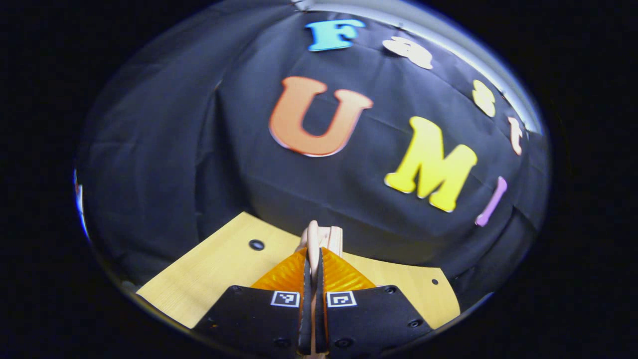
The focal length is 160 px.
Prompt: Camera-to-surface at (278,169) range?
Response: About 50.6 cm.

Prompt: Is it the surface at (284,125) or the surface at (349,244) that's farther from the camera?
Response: The surface at (349,244).

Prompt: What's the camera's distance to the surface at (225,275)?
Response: About 26.8 cm.

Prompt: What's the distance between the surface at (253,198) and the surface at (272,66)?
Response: About 56.3 cm.

